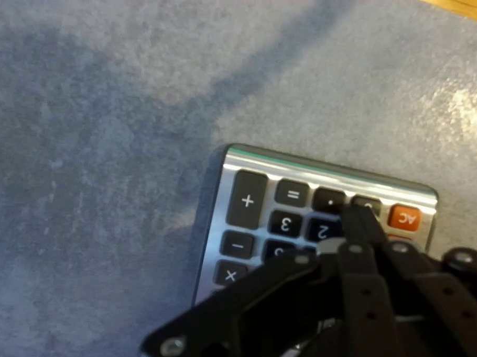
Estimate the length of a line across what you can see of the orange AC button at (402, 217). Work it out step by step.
Actual span ~ 1.6 cm
Opposite edges: (388, 214), (421, 221)
Apparent span = sqrt((421 - 388)**2 + (221 - 214)**2) = 34 px
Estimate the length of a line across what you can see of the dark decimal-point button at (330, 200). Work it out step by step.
Actual span ~ 1.4 cm
Opposite edges: (313, 197), (343, 203)
Apparent span = sqrt((343 - 313)**2 + (203 - 197)**2) = 31 px
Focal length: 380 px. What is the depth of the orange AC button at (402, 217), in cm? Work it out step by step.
Distance = focal length * actual span / apparent span = 380 * 1.6 / 34 = 17.9 cm
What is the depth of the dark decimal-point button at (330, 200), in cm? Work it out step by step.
Distance = focal length * actual span / apparent span = 380 * 1.4 / 31 = 17.2 cm
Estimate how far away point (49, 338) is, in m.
0.190
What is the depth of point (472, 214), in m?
0.192
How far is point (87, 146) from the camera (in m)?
0.177
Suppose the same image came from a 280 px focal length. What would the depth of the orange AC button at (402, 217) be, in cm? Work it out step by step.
Distance = focal length * actual span / apparent span = 280 * 1.6 / 34 = 13.2 cm
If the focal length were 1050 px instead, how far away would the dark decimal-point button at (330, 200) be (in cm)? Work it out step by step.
Distance = focal length * actual span / apparent span = 1050 * 1.4 / 31 = 47.4 cm
